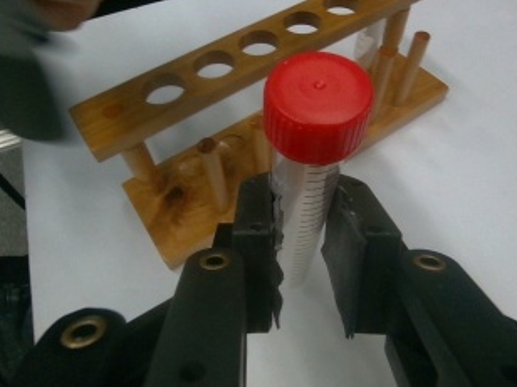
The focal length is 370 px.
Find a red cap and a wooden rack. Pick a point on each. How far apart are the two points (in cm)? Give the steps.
Red cap: pixel (318, 84), depth ≈ 6.5 cm
Wooden rack: pixel (182, 190), depth ≈ 23.4 cm
Difference in the image plane ≈ 6.6 cm
Depth difference = 23.4 - 6.5 = 16.9 cm
Distance = √(difference in the image plane² + depth difference²) = √(6.6² + 16.9²) = 18.1 cm
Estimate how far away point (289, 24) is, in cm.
21.7
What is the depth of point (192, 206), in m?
0.226
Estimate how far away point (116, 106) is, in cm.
17.9
